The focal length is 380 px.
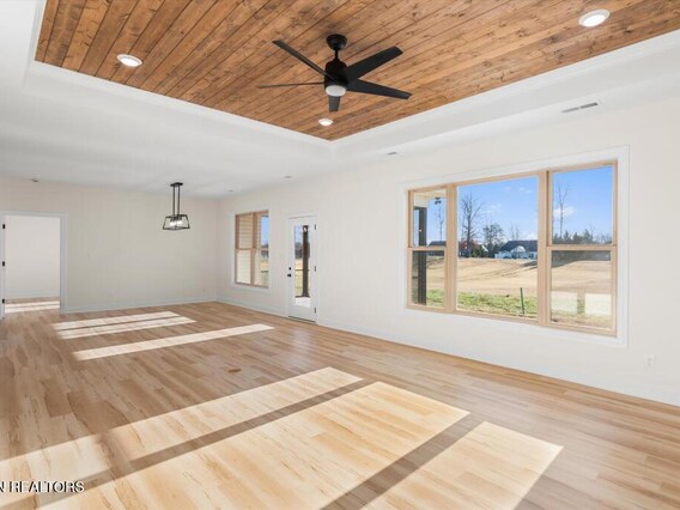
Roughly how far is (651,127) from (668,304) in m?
1.67

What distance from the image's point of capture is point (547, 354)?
4.10 m

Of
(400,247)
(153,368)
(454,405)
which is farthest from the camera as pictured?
(400,247)

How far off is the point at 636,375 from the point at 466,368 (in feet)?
5.36

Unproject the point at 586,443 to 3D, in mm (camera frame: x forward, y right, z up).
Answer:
(2666, 1789, -1370)

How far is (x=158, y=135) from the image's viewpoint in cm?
466

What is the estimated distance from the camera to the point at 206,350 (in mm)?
5324

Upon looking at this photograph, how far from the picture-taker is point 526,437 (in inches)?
109

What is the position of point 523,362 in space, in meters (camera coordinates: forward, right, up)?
(4.29, 2.14, -1.24)

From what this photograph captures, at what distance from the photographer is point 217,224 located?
34.4 ft

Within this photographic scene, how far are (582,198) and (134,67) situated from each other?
4.62 m

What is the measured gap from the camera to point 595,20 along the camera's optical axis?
101 inches

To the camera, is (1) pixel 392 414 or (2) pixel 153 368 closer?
(1) pixel 392 414

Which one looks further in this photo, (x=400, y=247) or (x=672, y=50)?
(x=400, y=247)

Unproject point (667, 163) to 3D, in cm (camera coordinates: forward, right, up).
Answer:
(335, 302, 84)

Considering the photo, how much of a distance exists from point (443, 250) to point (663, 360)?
8.73 feet

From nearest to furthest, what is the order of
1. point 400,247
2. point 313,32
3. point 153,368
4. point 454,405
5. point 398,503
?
point 398,503 → point 313,32 → point 454,405 → point 153,368 → point 400,247

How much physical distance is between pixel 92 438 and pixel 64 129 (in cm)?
352

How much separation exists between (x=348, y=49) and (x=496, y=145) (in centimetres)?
240

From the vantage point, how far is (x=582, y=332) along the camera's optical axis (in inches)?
154

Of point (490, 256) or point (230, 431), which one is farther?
point (490, 256)

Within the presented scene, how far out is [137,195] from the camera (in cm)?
928

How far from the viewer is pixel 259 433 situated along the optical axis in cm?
291
